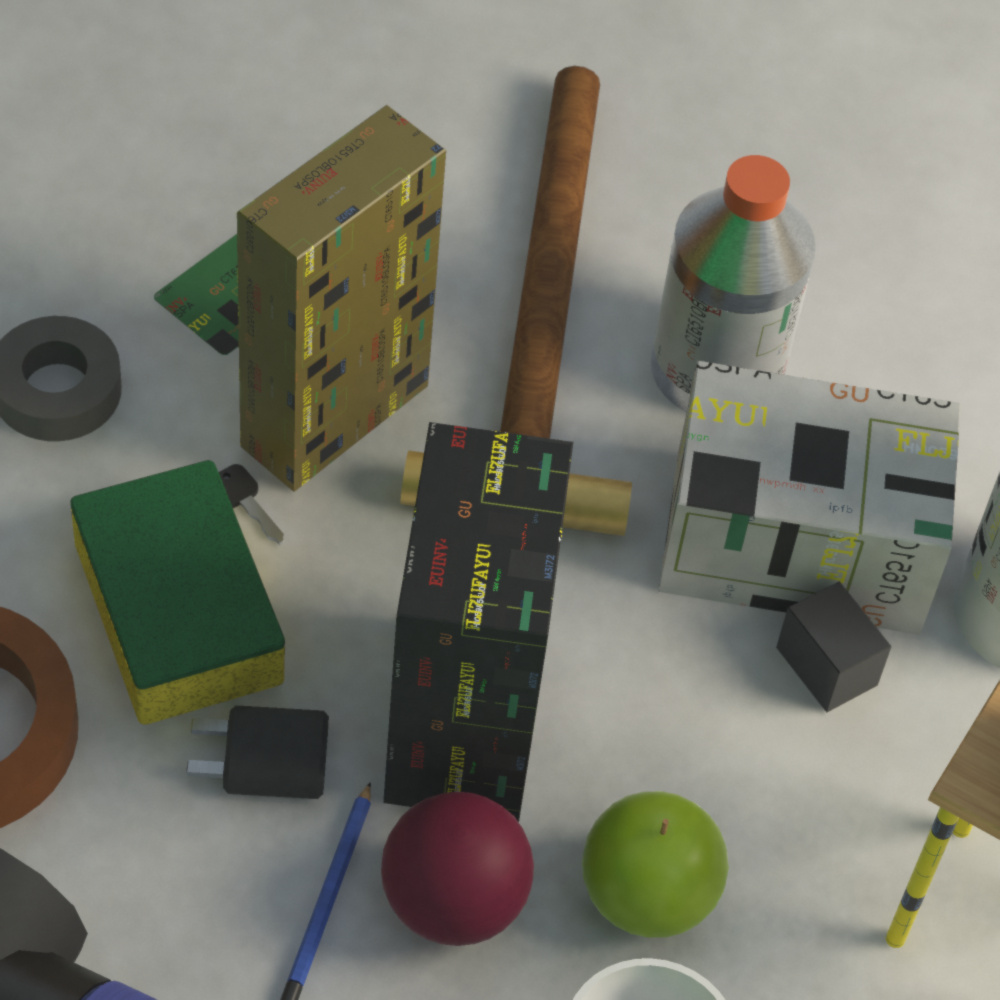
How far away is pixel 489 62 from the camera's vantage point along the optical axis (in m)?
1.520

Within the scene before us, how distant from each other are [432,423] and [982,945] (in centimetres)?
34.3

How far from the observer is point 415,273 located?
4.258 ft

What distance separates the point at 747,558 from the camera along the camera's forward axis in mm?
1294

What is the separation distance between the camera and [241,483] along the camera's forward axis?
4.410ft

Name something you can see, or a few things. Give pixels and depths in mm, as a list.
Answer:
- charger [267,751]: 1244 mm
- hammer [552,303]: 1394 mm

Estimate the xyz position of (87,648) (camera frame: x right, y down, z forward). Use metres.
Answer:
(-0.193, 0.070, 1.289)

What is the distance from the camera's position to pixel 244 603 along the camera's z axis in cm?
126.3

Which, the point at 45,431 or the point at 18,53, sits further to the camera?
the point at 18,53

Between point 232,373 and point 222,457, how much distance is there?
52 millimetres

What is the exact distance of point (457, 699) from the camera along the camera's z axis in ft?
3.836

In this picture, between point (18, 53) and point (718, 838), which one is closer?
point (718, 838)

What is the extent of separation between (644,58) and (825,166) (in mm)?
122

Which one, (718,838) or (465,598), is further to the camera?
(718,838)

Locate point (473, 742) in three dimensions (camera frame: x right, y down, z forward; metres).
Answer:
(-0.012, 0.106, 1.197)

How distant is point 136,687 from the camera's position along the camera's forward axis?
1.243 m

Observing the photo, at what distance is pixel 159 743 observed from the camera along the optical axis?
1.263 metres

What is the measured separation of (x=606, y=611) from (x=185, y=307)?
0.275 meters
